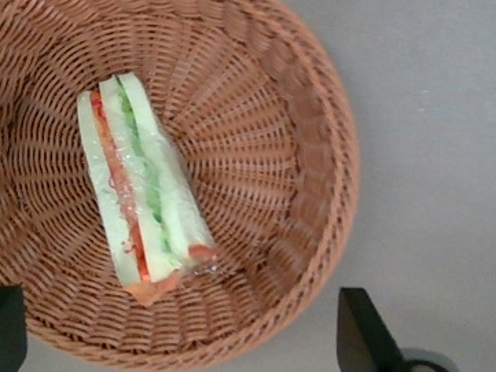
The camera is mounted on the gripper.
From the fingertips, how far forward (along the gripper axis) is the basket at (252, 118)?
Approx. 9.0 inches

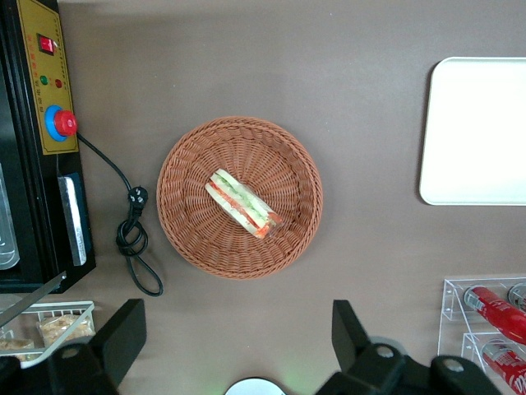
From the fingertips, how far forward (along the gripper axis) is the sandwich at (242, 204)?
Approx. 14.4 inches

